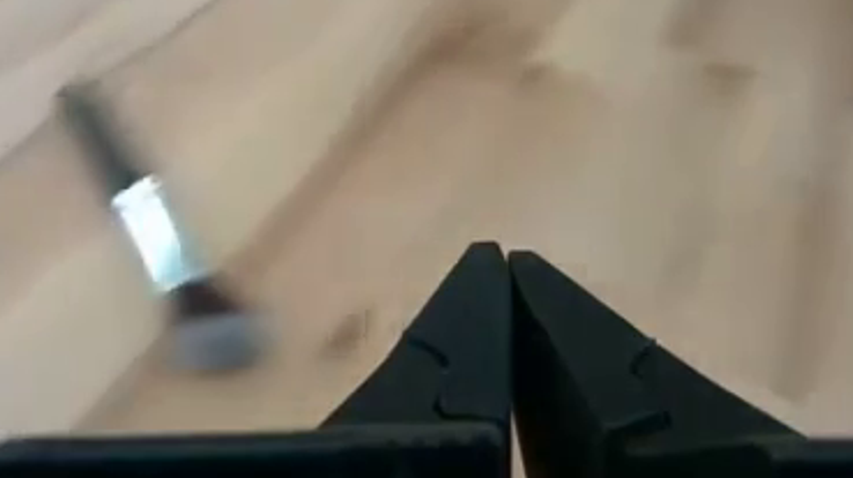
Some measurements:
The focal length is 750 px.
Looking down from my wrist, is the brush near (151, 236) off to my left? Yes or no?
Yes
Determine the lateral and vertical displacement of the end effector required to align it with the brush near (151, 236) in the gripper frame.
Left by 0.107 metres / down by 0.055 metres.
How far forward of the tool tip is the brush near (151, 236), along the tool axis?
Approximately 0.123 metres.
